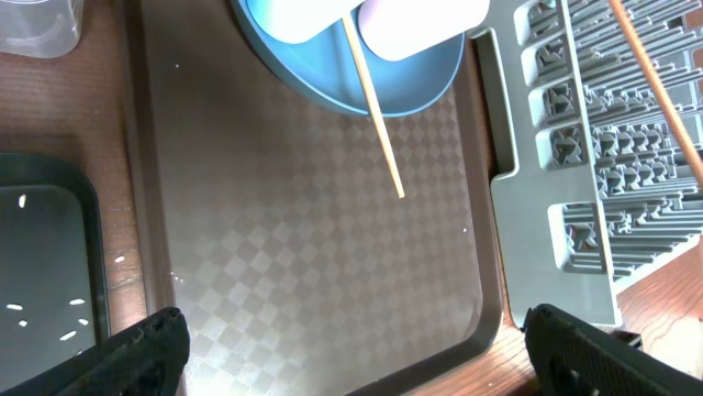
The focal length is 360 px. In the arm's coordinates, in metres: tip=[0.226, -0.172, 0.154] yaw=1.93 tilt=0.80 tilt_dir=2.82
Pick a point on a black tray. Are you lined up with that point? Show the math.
Black tray: pixel (52, 270)
Going straight down, the gripper lands at: (218, 277)
Offset right in the image ≈ -0.084 m
Offset up in the image ≈ 0.007 m
Image right, in the arm's axes = (cos(yaw), sin(yaw)) = (cos(1.93), sin(1.93)) = (-0.352, 0.936)
Image up, in the arm's axes = (-sin(yaw), cos(yaw)) = (-0.936, -0.352)
Move = offset right × image right + offset up × image up = -0.084 × (-0.352, 0.936) + 0.007 × (-0.936, -0.352) = (0.023, -0.081) m
Target = tip + move = (0.226, -0.172) + (0.023, -0.081) = (0.249, -0.253) m
Distance to move = √(0.023² + (-0.081)²) = 0.084 m
Lined up (within 0.02 m)? 0.084 ≥ 0.02, so no
